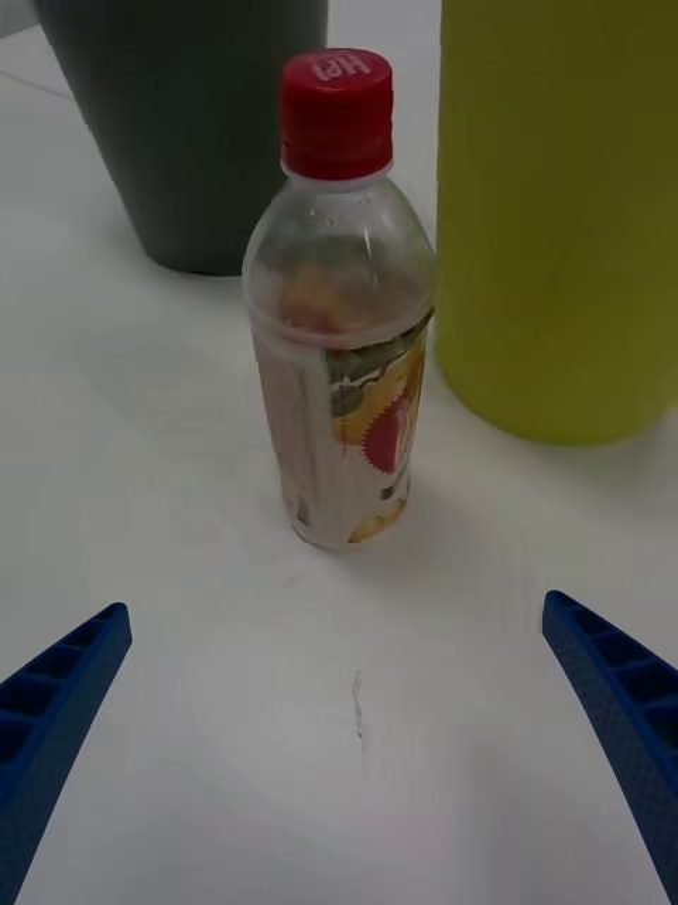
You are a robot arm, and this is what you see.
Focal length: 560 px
> What gripper opening do I need for the plastic bottle?
6.3 centimeters
> Compare the depth of the plastic bottle and the green bin at [558, 212]. Which is farther?
the green bin
> Length of the straight line joining the gray bin at [182, 127] and the plastic bottle at [341, 368]?
25.2 centimeters
